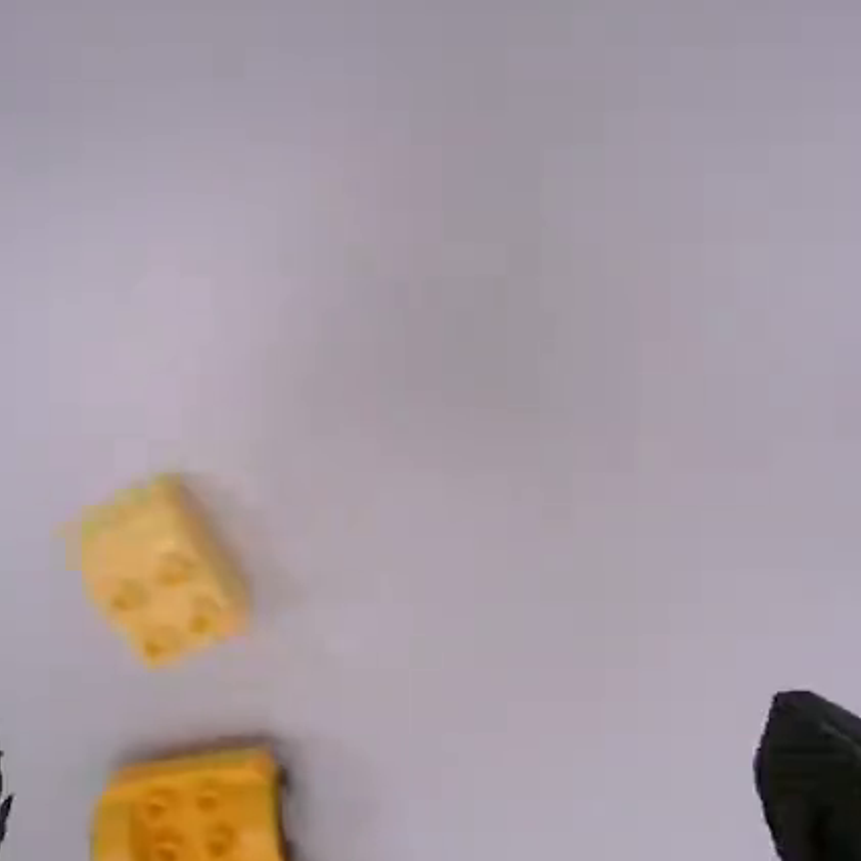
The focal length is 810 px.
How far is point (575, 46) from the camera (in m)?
0.216
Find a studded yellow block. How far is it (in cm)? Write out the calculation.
Location: (162, 569)
Opposite edges: (115, 495), (202, 648)
Span in the image = √((202 − 115)² + (648 − 495)²) = 176 px
Actual span ≈ 5.1 cm
Distance from the camera = focal length × actual span / span in the image = 810 × 5.1 / 176 = 23.5 cm
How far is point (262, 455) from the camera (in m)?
0.240
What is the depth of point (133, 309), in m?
0.230
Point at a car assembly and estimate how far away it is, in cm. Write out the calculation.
Location: (205, 841)
Opposite edges: (93, 837), (285, 837)
Span in the image = 285 − 93 = 192 px
Actual span ≈ 5.7 cm
Distance from the camera = focal length × actual span / span in the image = 810 × 5.7 / 192 = 24.0 cm
